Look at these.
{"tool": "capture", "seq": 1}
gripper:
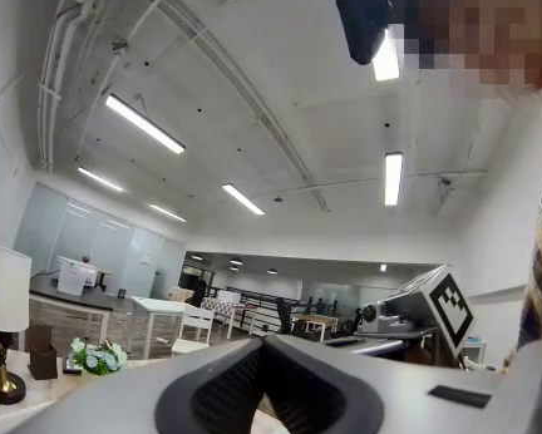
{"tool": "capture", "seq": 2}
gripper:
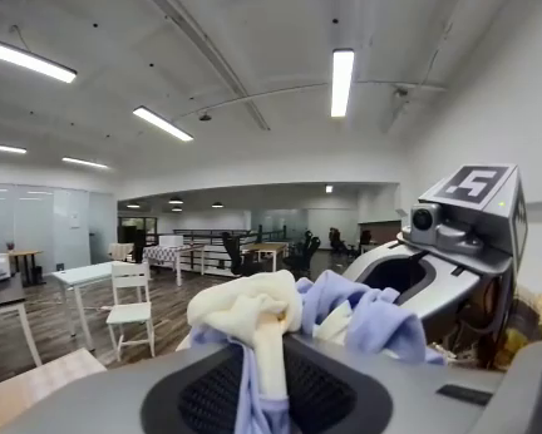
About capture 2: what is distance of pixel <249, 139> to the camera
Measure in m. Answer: Around 4.01 meters
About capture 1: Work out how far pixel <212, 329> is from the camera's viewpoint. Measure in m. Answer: Around 3.77 meters
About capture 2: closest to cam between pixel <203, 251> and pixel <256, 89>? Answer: Pixel <256, 89>
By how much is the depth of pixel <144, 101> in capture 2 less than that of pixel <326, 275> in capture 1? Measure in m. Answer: 2.13 meters
